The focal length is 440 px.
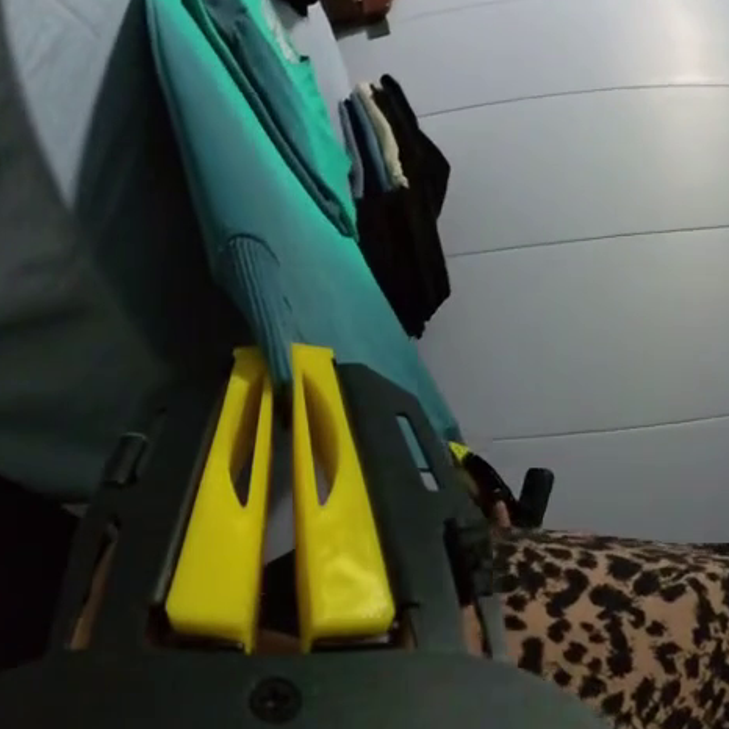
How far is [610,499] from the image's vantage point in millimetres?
1298

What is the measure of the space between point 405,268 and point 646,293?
2.851 ft

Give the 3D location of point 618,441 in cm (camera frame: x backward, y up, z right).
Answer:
(-130.6, -24.2, 82.4)

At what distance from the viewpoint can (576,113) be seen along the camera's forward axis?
4.681 feet

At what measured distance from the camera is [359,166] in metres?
1.143

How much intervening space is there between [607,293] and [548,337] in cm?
25.2

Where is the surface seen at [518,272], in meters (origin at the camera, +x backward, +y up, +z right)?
(-1.442, 0.301, 0.524)

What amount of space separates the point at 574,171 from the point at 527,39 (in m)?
0.658

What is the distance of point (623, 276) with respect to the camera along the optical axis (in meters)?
1.342

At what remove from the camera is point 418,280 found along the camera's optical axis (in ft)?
3.506

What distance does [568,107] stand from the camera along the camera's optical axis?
1437mm

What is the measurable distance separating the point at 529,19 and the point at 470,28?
0.270m

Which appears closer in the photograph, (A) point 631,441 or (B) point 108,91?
(B) point 108,91

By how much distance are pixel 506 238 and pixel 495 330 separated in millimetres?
321

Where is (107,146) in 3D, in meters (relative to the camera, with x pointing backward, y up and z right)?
(-0.274, 0.170, -0.191)

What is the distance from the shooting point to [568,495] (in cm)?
133.9

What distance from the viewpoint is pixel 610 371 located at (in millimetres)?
1331

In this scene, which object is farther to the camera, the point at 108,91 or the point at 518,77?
the point at 518,77

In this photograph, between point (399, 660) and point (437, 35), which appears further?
point (437, 35)

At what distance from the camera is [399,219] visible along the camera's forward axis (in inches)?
42.64

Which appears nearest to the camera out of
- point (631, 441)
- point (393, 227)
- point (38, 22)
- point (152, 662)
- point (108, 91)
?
point (152, 662)

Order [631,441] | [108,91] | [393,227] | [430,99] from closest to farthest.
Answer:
[108,91] → [393,227] → [631,441] → [430,99]

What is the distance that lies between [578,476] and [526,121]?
1252mm
